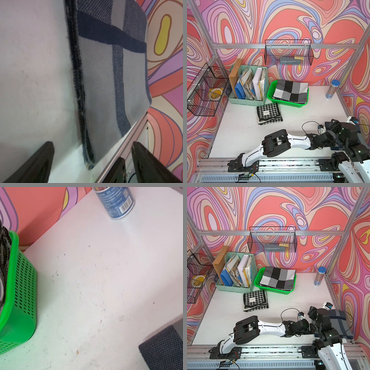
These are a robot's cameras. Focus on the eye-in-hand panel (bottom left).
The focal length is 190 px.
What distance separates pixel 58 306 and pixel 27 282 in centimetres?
8.9

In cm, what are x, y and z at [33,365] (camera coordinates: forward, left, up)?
(36.1, 11.0, -15.7)

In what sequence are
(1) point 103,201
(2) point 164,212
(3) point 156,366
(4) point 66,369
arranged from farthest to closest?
(1) point 103,201 → (2) point 164,212 → (4) point 66,369 → (3) point 156,366

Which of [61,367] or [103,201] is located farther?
[103,201]

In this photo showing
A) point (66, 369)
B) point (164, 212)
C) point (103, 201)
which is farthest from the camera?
point (103, 201)

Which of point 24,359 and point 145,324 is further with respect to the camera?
point 24,359

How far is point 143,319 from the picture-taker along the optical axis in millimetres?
287

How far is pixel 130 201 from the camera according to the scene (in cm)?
42.4

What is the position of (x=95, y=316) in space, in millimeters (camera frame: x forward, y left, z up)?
(341, -9, -66)

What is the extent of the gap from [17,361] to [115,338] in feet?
0.73

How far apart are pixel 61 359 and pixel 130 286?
174mm

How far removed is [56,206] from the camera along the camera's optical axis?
61.2 centimetres

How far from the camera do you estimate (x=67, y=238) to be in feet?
1.71

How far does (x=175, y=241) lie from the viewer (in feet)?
1.09

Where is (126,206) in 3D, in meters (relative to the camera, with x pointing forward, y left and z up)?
(0.424, -0.079, 0.144)

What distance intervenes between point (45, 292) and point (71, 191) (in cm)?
30.9

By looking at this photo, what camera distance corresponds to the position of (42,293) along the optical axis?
1.506 ft

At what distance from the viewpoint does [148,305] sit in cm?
29.4

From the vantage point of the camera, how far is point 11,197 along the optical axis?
1.864ft

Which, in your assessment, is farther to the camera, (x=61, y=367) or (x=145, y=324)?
(x=61, y=367)

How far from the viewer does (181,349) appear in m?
0.21

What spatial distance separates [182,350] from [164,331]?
3.3 centimetres

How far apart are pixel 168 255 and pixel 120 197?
0.529 feet
